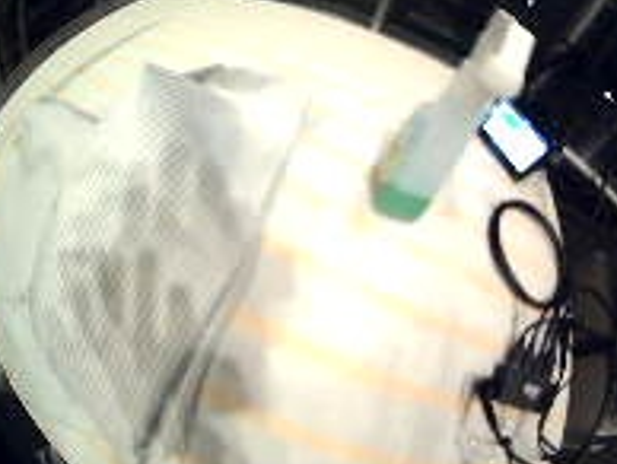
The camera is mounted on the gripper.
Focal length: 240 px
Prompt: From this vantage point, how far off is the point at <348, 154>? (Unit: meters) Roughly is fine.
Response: 0.27

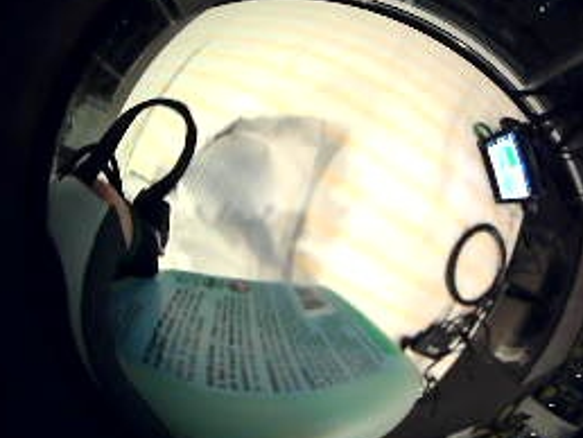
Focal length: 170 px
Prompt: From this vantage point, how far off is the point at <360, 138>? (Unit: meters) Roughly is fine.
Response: 0.23

